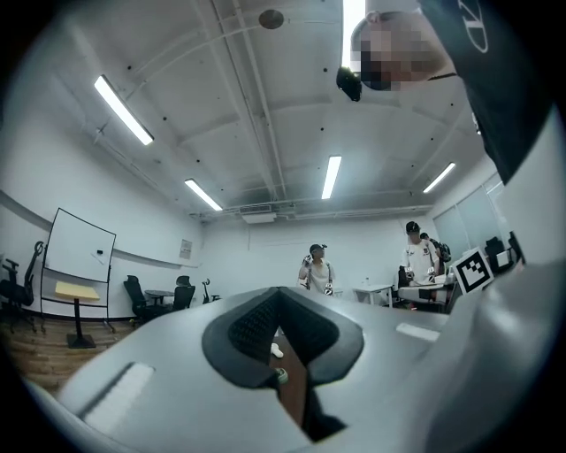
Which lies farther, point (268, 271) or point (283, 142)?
point (268, 271)

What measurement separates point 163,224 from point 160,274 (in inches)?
52.05

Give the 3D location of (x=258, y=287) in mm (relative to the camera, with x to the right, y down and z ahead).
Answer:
(-592, 1856, 3637)

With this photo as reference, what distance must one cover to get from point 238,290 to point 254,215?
7.593ft

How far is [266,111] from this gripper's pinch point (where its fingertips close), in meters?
2.373

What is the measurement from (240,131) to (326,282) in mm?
2960

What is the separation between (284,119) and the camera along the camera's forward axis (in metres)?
1.967

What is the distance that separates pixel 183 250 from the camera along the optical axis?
3.506m

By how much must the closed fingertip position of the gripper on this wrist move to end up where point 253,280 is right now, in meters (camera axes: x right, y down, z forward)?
(-0.767, 1.621, 3.617)

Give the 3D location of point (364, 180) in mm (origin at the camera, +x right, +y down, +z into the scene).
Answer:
(2600, -1325, 3511)

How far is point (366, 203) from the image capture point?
3.915 meters

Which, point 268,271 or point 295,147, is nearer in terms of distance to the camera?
point 295,147

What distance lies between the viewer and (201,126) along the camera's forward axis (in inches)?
71.62

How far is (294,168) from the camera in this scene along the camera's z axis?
3.112 m

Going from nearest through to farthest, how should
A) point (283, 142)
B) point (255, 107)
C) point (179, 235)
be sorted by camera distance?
point (255, 107), point (283, 142), point (179, 235)

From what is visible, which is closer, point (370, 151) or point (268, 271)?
point (370, 151)

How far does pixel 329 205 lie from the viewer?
159.52 inches

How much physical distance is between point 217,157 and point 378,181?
4.604m

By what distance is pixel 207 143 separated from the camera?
84.72 inches

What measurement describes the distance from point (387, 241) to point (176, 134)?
19.806 ft

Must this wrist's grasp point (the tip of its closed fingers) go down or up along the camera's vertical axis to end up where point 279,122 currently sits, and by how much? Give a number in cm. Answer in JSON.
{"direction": "up", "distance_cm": 185.5}

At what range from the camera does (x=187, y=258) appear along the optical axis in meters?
3.643

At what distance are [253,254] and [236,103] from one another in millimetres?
3695

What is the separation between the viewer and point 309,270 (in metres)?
1.977

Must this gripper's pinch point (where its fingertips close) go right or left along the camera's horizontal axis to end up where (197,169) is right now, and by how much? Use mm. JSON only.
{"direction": "left", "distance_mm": 1874}

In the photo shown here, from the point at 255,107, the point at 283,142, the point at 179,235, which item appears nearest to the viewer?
the point at 255,107

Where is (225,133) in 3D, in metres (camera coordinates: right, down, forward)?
(-0.959, -1.644, 2.041)
